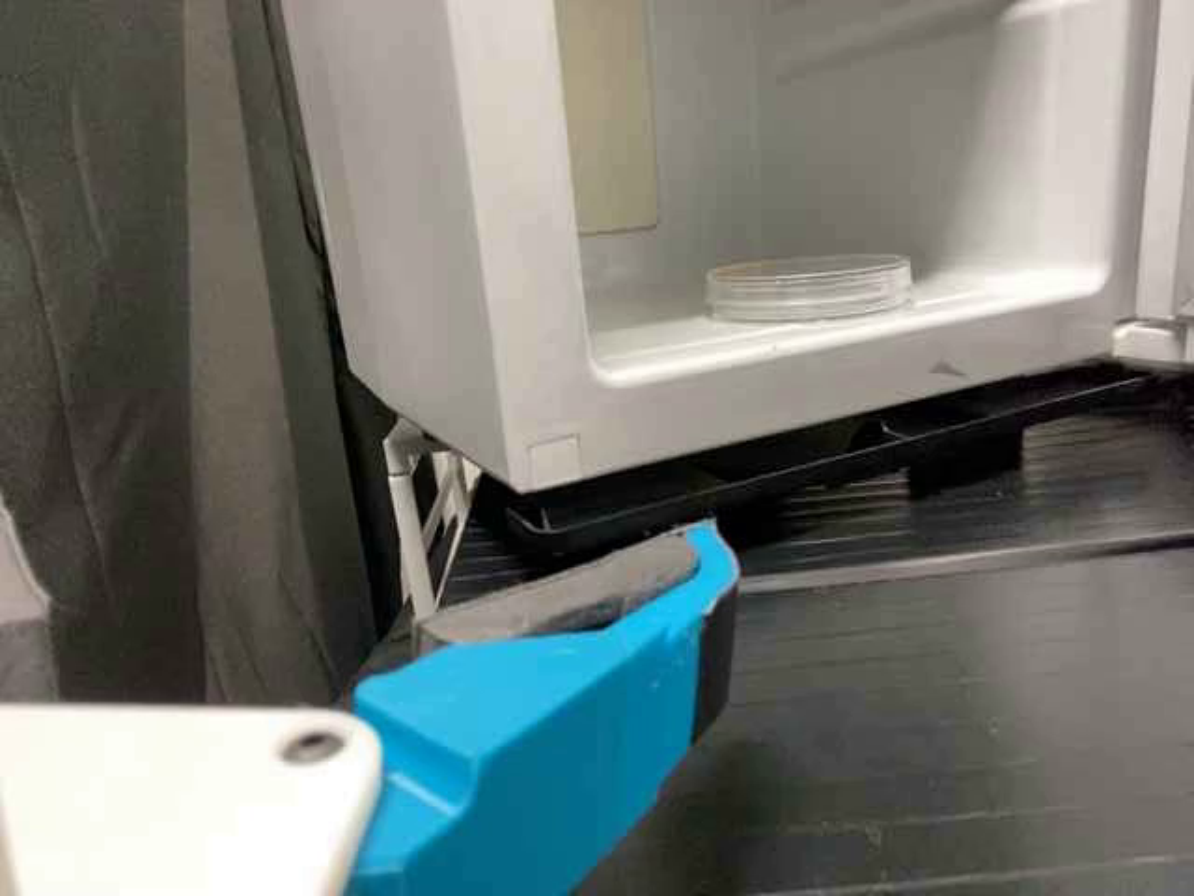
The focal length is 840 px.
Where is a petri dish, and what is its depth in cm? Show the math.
Position in the image: (808, 286)
Edges: (705, 294), (910, 284)
Span in pixels = √((910 - 705)² + (294 - 284)²) = 205 px
True span ≈ 8.8 cm
Distance from the camera = focal length × true span / span in pixels = 840 × 8.8 / 205 = 36.1 cm
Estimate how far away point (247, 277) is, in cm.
82.4
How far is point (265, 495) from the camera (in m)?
0.88
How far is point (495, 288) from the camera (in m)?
0.25
